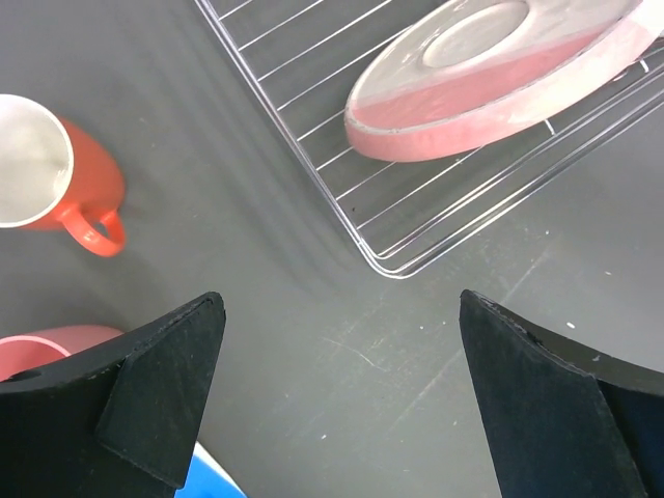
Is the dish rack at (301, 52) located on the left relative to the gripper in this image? yes
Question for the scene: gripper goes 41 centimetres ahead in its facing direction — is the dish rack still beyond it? no
